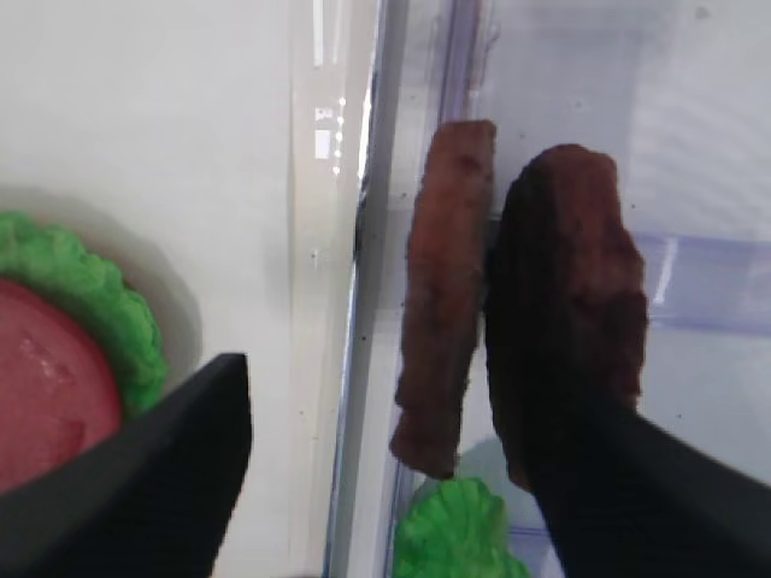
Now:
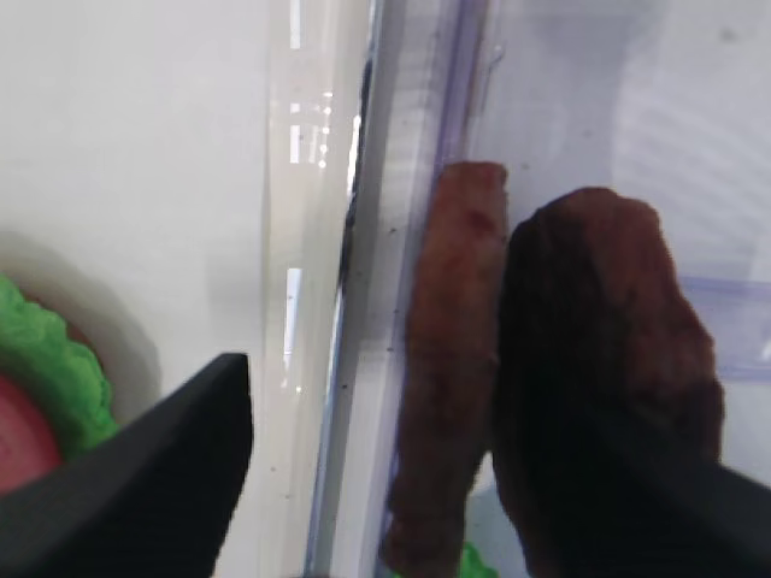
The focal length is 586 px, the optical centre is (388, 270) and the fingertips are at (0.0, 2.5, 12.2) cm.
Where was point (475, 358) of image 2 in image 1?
[462, 269]
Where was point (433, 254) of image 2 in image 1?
[429, 191]
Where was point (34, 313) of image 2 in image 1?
[94, 263]
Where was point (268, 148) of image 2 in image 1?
[292, 134]
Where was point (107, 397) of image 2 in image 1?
[157, 338]
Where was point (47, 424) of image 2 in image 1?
[106, 360]
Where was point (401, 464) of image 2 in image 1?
[405, 361]
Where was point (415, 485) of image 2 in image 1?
[416, 377]
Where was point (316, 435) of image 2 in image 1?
[338, 383]
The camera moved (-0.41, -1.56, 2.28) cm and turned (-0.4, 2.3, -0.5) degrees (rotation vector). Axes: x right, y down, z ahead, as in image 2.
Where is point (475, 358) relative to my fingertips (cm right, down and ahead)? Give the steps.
Same point in image 1: (462, 269)
Lens distortion: small
Without the rotation = (462, 269) rotated by (0.4, -2.3, 0.5) degrees = (438, 265)
Disparity in y = 265 - 358 = -93 px
Pixels from centre = 265 - 270 = -5 px
Depth = (focal length × move down - pixels from centre × move ahead) / disparity = (586 × (-1.56) - (-5) × 2.28) / (-93) = (-914.16 - (-11.4)) / (-93) = -902.76 / (-93) = 9.7 cm
Right of the camera = (x - centre x) × depth / focal length = (475 - 388) × 9.7 / 586 = 1.4 cm
Down from the camera = (y - centre y) × depth / focal length = (358 - 270) × 9.7 / 586 = 1.5 cm
Offset = (right, down, depth) - fingertips = (1.4, 1.5, 9.7) - (0.0, 2.5, 12.2) = (1.4, -1.0, -2.5) cm
Is that point where the fingertips would close? no
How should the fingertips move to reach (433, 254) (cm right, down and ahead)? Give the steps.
Same point in image 1: (429, 191)
Lens distortion: small
Without the rotation = (429, 191) rotated by (0.4, -2.3, 0.5) degrees = (406, 187)
Disparity in y = 187 - 254 = -67 px
Pixels from centre = 187 - 270 = -83 px
Depth = (focal length × move down - pixels from centre × move ahead) / disparity = (586 × (-1.56) - (-83) × 2.28) / (-67) = (-914.16 - (-189.24)) / (-67) = -724.92 / (-67) = 10.8 cm
Right of the camera = (x - centre x) × depth / focal length = (433 - 388) × 10.8 / 586 = 0.8 cm
Down from the camera = (y - centre y) × depth / focal length = (254 - 270) × 10.8 / 586 = -0.3 cm
Offset = (right, down, depth) - fingertips = (0.8, -0.3, 10.8) - (0.0, 2.5, 12.2) = (0.8, -2.8, -1.4) cm
Is that point where the fingertips would close? no
